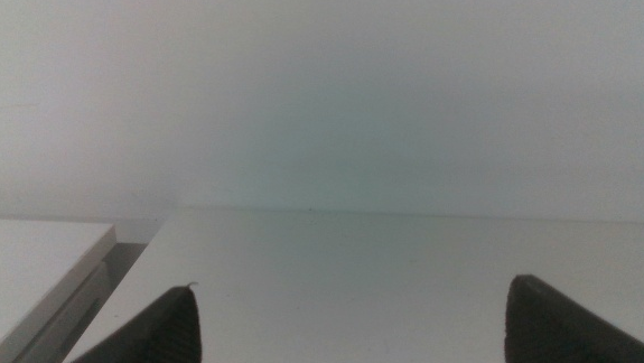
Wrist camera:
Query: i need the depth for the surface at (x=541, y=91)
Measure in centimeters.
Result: 57.9 centimeters.
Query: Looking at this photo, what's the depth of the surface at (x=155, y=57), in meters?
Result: 0.594 meters.
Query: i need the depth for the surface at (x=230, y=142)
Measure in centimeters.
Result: 62.7 centimeters.
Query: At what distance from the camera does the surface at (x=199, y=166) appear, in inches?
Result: 25.3 inches.
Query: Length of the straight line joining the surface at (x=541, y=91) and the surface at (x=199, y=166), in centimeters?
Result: 41.9 centimeters.
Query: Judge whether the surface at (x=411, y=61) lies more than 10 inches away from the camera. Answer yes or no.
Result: Yes.
